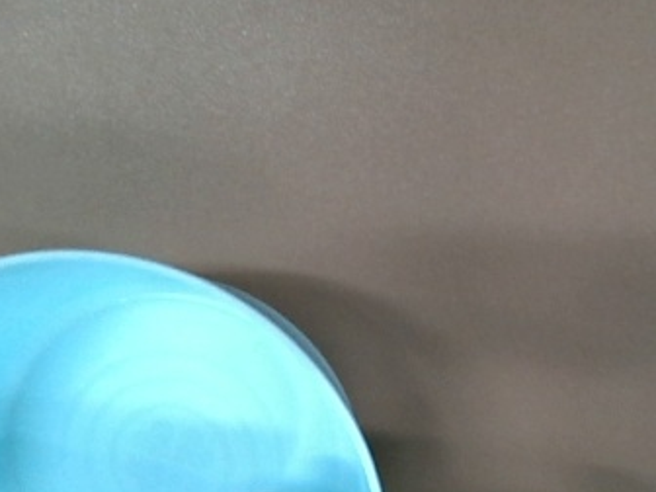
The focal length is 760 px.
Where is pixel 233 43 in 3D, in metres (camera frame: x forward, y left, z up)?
(0.185, 0.022, 0.048)

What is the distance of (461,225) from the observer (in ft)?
0.59

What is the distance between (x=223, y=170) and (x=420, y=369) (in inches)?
2.68

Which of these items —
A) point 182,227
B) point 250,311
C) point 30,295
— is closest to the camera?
point 250,311

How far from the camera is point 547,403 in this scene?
181 mm

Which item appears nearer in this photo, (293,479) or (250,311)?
(250,311)

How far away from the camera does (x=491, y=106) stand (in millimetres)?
177

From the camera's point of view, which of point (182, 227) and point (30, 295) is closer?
point (30, 295)

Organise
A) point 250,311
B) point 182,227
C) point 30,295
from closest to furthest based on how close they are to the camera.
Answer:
point 250,311 < point 30,295 < point 182,227

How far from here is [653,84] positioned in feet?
0.56

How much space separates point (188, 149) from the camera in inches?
7.46

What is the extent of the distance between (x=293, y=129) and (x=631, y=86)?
0.265ft

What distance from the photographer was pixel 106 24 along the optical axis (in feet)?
0.62

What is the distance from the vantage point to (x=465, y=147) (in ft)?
0.58

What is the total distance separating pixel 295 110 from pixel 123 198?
0.05 meters

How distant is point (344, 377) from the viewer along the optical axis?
0.19 meters

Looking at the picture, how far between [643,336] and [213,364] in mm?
103

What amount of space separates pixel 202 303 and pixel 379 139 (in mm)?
56

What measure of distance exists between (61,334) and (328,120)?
81 mm

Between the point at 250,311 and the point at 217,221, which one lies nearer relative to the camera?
the point at 250,311

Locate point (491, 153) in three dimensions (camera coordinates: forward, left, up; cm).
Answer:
(17.8, -3.9, 2.2)

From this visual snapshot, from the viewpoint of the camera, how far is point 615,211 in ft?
0.57

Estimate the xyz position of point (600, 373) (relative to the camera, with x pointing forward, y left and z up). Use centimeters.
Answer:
(17.8, -6.7, -3.2)
